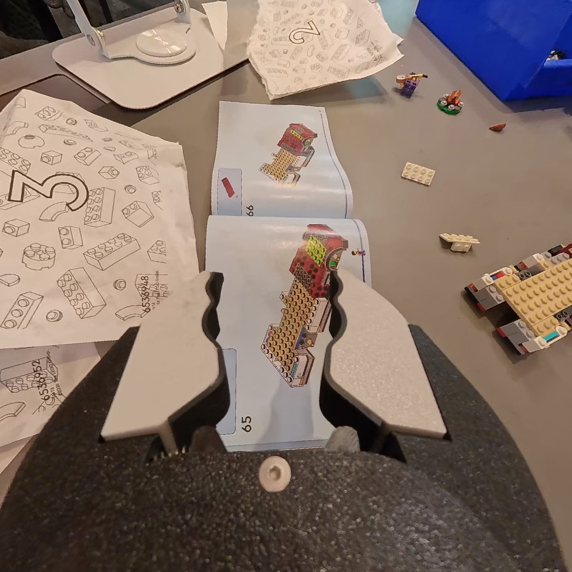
> Camera-to-surface at (102, 225) range? No need to be exact.
0.17 metres
> distance camera the surface at (147, 341)
No need to be exact.
0.08 metres
> How far off is the surface at (367, 399) from whoever took this picture? No need to be exact.
0.07 metres
> What is the depth value of the surface at (147, 239)? No need to be exact.
0.18 metres
> i need the depth for the surface at (198, 352)
No need to be exact.
0.08 metres
> The surface at (337, 380) is how far from the surface at (147, 341)? No need to be exact.
0.06 metres
> From the surface at (367, 399), how far is the surface at (198, 352)? No need to be exact.
0.05 metres
> How far away does the surface at (337, 380) sit from the point where this was shot? No need to be exact.
0.07 metres
